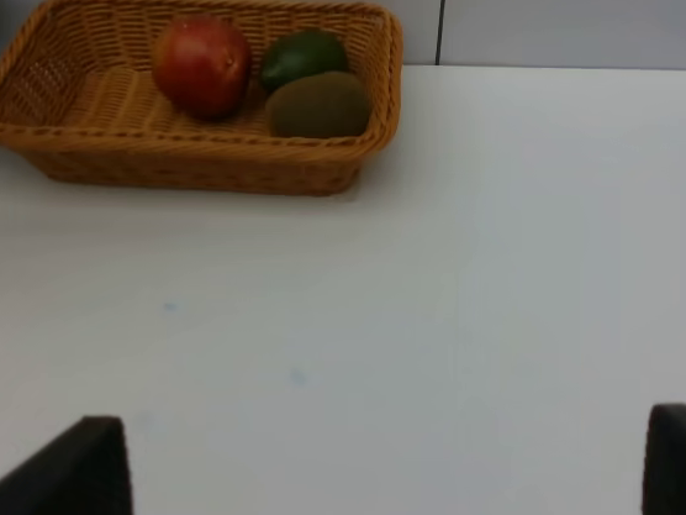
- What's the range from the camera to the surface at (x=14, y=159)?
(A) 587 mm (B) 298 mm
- A
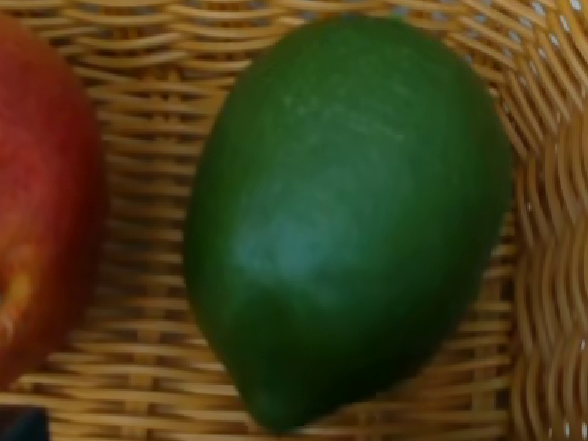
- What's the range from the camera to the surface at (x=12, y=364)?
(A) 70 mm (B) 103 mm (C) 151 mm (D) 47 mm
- C
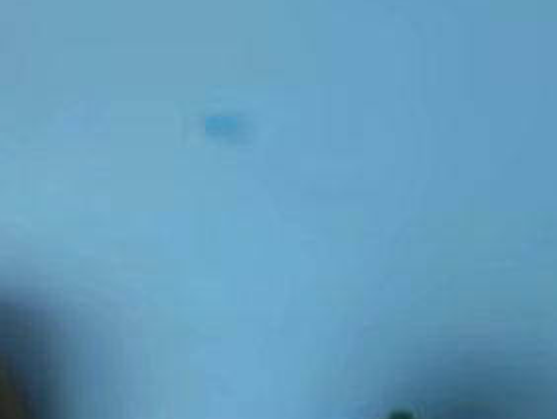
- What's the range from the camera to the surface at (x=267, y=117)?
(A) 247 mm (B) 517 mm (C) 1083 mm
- A
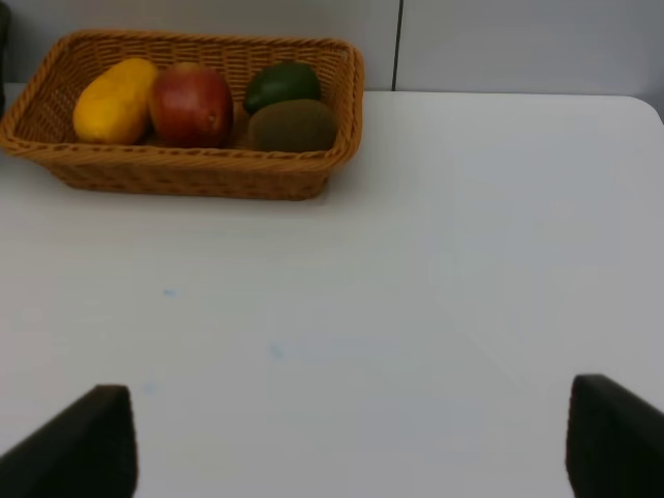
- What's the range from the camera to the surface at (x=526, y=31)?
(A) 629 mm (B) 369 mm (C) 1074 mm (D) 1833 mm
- A
